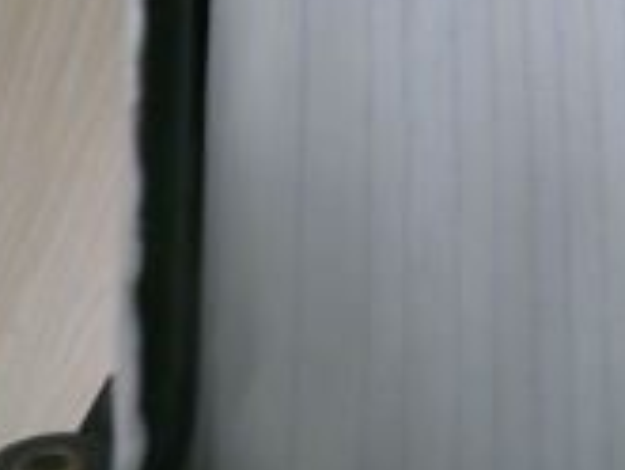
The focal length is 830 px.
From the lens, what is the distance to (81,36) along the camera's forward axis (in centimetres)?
28.6

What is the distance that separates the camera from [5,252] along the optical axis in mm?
264

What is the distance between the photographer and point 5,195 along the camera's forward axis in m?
0.270

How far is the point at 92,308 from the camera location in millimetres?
258

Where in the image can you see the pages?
[509, 274]

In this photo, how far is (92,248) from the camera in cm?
26.3

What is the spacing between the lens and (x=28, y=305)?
259 mm

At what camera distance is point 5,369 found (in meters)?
0.253
